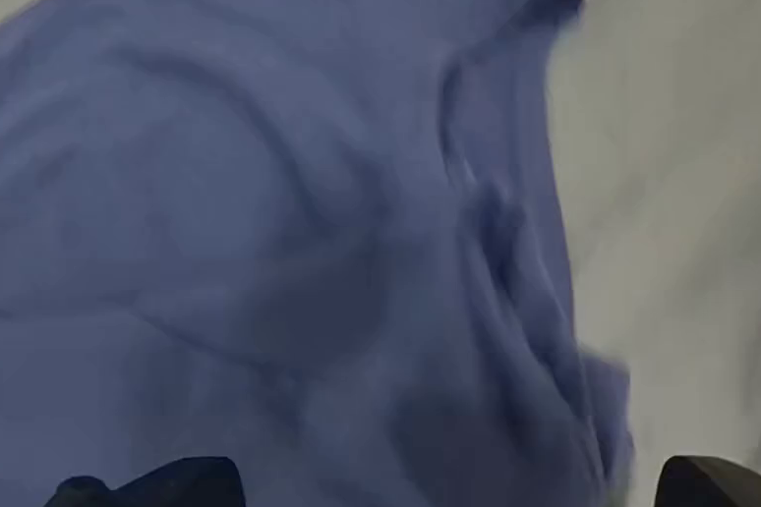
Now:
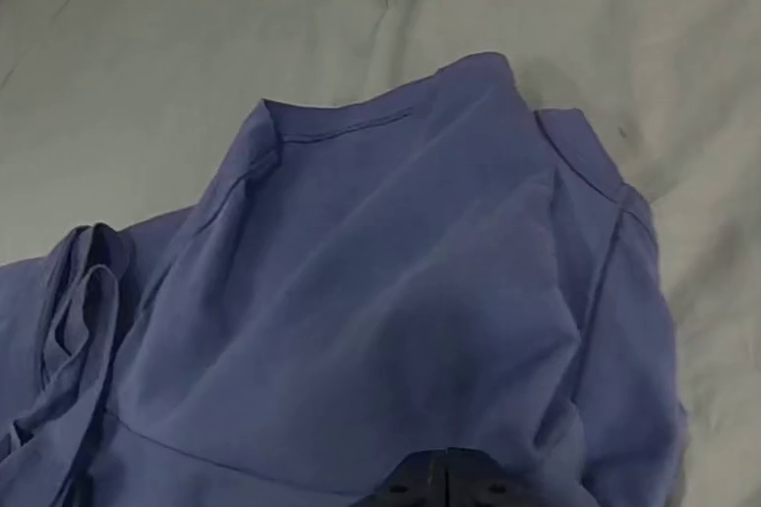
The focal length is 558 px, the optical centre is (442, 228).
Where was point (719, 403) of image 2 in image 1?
[671, 433]
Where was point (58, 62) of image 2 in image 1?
out of view
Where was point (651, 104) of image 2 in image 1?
[645, 103]
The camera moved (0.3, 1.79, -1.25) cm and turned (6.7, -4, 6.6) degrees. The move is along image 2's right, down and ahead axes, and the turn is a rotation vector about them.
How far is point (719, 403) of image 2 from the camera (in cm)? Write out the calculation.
Match in image 1: (671, 433)
Lens distortion: too large to triangulate
Depth ≈ 16.0 cm
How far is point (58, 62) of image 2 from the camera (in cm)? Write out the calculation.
Match in image 1: out of view, so can't triangulate
Depth ≈ 46.3 cm
